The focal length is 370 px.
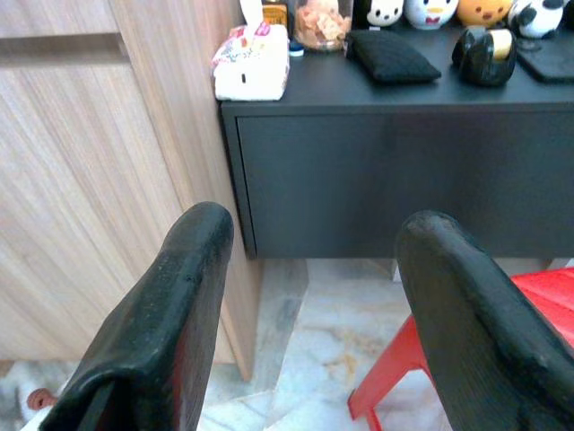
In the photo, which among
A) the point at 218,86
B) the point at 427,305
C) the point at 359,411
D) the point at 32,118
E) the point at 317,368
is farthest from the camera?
the point at 317,368

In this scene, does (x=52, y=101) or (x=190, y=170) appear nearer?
(x=52, y=101)

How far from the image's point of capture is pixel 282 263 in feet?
3.367

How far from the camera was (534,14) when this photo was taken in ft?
2.124

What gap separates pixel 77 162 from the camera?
0.388 metres

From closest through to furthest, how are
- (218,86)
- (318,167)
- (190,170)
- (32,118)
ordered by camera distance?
(32,118) < (190,170) < (218,86) < (318,167)

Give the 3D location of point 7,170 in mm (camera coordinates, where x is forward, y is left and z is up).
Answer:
(397, 309, 46)

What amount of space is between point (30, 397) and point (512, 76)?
107.9cm

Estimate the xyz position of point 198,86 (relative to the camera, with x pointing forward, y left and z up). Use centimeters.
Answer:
(45.2, 11.3, 15.6)

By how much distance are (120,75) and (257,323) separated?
0.697m

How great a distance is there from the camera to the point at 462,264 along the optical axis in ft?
0.242

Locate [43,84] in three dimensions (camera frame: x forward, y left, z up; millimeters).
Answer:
(326, 221, 114)

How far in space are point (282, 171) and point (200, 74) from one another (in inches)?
8.02

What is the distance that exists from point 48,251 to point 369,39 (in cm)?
59.2

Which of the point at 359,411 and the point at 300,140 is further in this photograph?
the point at 359,411

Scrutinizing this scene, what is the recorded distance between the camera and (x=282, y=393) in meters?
0.776

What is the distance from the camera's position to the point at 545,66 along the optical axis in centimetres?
55.9

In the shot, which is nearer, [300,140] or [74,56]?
[74,56]

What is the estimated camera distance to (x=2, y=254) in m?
0.503

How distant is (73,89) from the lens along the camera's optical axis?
1.076 ft

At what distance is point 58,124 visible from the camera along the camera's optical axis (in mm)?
355

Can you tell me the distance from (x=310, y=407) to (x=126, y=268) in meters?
0.491

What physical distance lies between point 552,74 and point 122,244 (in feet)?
2.182
